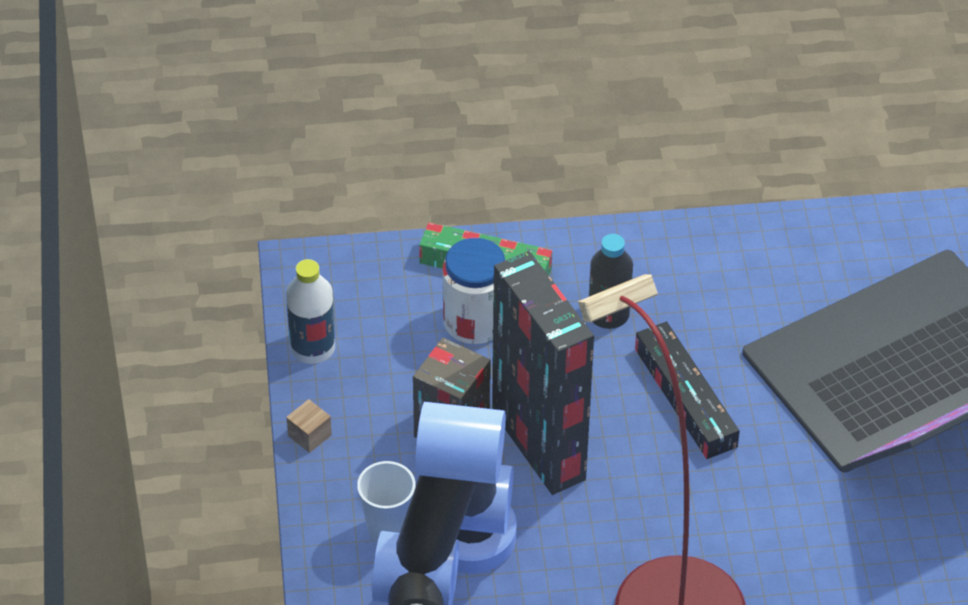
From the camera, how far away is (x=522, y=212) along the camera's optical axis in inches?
199.58

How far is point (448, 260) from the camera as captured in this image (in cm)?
371.3

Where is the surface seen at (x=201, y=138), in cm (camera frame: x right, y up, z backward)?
(-51.8, 30.1, -518.2)

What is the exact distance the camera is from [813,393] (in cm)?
372.5

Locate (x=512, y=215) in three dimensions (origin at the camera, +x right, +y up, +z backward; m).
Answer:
(0.051, 0.156, -5.066)

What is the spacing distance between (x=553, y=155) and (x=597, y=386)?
4.804ft

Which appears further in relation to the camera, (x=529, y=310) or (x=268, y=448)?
(x=268, y=448)

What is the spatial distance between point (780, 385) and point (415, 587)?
64.2cm

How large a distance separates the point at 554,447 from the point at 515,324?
0.558 ft

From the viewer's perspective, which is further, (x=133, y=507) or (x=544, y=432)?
(x=133, y=507)

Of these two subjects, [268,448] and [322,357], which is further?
[268,448]

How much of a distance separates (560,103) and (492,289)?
62.30 inches

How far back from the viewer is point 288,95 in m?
5.253

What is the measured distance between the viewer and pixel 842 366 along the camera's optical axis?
147.81 inches

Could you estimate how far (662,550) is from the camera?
3.576 meters

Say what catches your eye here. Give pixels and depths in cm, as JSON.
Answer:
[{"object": "block", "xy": [308, 426], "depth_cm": 364.9}, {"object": "cup", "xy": [385, 496], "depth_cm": 358.5}]

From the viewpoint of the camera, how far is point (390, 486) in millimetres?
3572

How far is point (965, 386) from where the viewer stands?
373.2 centimetres
